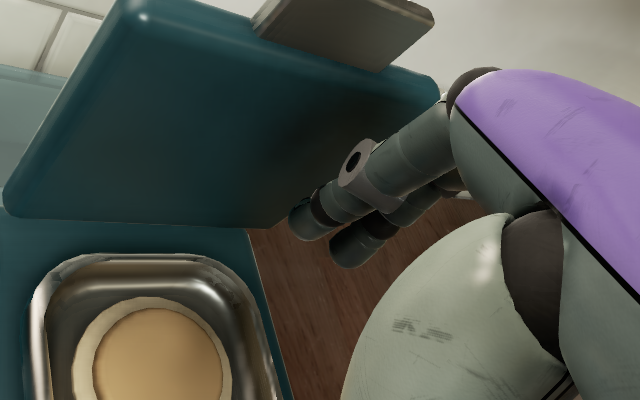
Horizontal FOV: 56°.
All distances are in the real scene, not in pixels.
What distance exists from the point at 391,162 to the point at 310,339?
0.456 metres

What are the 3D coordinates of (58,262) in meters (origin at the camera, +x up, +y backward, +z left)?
(-0.026, -0.248, 0.108)

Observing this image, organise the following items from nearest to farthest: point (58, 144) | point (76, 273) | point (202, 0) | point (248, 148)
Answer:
point (58, 144) < point (248, 148) < point (76, 273) < point (202, 0)

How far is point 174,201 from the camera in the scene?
0.756ft

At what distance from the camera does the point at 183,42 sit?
14.9cm

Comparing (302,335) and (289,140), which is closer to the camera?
(289,140)

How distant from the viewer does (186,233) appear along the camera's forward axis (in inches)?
11.64

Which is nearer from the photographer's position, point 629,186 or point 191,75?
point 629,186

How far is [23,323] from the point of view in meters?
0.217

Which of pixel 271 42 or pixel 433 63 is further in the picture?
pixel 433 63

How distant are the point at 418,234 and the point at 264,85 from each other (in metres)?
0.635

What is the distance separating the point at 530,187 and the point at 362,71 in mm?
109

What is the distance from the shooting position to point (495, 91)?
0.110 m

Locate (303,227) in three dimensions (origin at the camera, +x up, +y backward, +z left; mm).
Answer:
(-9, -191, 5)

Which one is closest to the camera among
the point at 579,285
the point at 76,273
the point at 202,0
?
the point at 579,285

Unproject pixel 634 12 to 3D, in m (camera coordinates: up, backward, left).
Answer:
(0.192, -0.615, -0.323)

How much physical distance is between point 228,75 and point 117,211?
0.088 m

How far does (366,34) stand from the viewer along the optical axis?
17.2 cm

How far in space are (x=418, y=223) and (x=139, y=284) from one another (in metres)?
0.580

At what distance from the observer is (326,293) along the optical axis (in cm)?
62.7

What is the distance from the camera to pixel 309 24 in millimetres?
162

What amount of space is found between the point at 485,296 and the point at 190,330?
194 millimetres

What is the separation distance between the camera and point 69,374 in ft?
0.735
